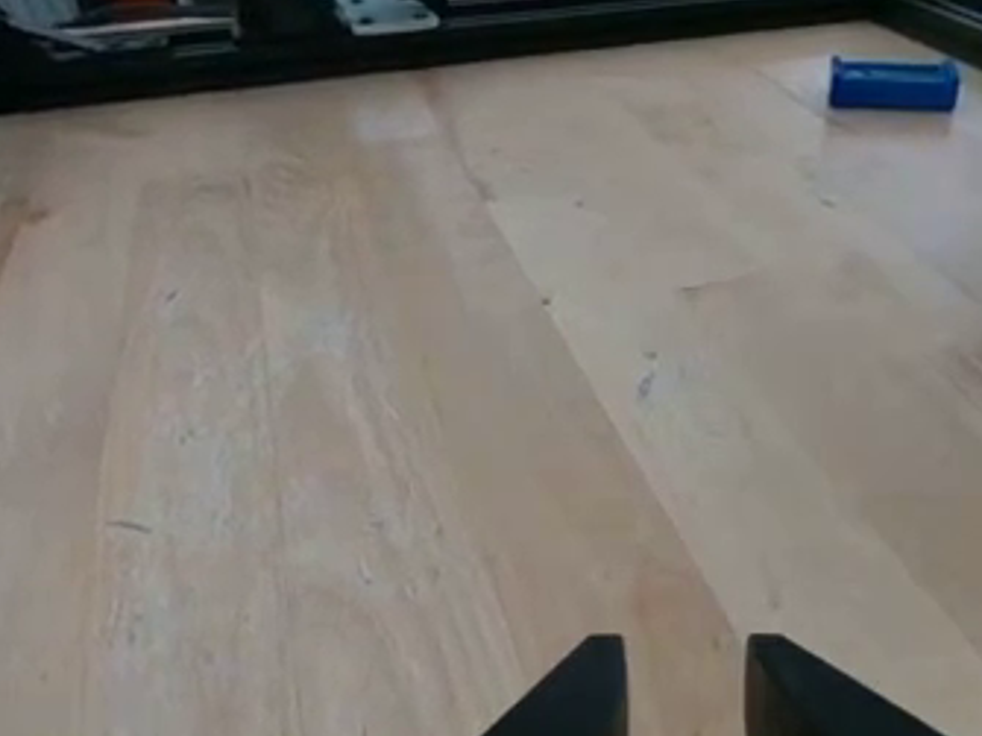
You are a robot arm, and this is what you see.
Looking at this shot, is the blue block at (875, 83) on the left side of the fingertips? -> No.
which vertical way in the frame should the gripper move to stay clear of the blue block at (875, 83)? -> Down.
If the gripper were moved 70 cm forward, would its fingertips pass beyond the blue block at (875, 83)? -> Yes.
